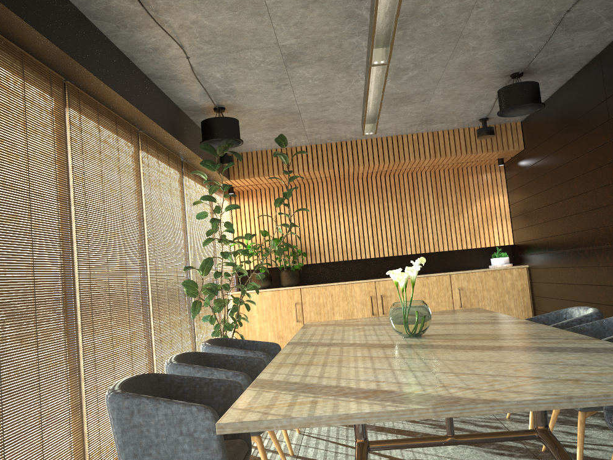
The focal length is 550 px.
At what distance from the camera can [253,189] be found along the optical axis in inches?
388

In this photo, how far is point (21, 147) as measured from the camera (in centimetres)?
351

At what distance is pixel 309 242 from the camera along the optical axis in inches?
391

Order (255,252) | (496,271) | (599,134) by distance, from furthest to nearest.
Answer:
(255,252), (496,271), (599,134)

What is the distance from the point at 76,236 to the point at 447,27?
359 cm

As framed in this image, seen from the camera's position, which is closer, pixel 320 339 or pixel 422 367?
pixel 422 367

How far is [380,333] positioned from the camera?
416 cm

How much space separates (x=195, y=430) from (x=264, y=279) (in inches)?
262

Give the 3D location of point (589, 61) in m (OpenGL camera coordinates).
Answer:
(3.15, 1.87, -6.08)

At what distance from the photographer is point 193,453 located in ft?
8.63

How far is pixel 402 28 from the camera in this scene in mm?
4787

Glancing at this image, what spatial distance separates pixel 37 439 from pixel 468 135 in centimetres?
719

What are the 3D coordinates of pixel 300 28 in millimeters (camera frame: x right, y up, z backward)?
(-55, 1700, -4619)

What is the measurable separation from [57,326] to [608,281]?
5622 mm

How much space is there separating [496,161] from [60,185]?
731 centimetres

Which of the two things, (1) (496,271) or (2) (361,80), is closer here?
(2) (361,80)

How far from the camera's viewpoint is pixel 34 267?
3527 millimetres

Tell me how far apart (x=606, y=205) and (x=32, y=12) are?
5732mm

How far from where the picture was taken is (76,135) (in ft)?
14.0

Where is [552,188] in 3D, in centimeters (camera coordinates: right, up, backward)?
(337, 57, -748)

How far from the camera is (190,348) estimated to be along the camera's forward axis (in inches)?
262

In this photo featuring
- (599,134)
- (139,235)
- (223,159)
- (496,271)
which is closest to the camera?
(139,235)

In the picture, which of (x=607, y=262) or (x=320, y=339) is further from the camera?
(x=607, y=262)
